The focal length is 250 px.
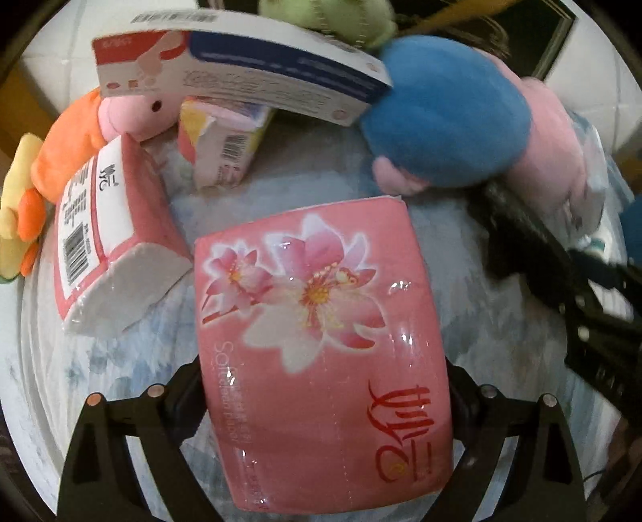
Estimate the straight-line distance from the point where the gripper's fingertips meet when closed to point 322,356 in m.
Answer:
0.059

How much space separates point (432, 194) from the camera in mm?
127

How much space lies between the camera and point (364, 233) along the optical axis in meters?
0.082

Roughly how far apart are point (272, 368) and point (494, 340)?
0.110 meters

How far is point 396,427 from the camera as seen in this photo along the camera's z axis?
2.47 inches

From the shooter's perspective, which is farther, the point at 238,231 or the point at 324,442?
the point at 238,231

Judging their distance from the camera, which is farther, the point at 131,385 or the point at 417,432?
the point at 131,385

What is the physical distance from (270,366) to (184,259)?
6.9cm

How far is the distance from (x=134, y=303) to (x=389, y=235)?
0.397 ft

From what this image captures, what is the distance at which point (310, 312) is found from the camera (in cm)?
7.7

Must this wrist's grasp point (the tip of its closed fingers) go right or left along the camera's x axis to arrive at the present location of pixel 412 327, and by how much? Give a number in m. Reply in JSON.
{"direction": "right", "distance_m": 0.029}

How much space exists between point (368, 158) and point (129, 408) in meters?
0.165

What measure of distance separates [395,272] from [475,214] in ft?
0.294

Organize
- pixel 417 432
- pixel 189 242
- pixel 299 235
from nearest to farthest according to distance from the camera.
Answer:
pixel 417 432 → pixel 299 235 → pixel 189 242

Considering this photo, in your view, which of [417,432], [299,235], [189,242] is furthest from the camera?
[189,242]

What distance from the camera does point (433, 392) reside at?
64mm

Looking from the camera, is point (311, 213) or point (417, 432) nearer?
point (417, 432)

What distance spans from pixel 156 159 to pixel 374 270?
172 mm

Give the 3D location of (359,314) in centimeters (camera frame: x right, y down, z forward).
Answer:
(1.2, 1.3, 7.5)

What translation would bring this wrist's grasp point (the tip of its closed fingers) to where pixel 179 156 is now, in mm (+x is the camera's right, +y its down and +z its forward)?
(-97, -115, 8)

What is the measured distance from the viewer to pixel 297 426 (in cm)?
6.7

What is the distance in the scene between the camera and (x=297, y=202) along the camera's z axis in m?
0.125

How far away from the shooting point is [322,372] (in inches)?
2.80

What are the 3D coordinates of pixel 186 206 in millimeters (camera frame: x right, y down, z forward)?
(-78, -38, 127)

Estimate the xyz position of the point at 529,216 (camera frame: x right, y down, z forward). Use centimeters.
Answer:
(11.3, -2.9, 9.5)

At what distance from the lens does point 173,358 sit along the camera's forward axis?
0.339 feet

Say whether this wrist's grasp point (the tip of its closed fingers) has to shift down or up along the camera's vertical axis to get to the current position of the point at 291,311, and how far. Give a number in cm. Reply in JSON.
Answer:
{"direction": "up", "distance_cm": 2.2}
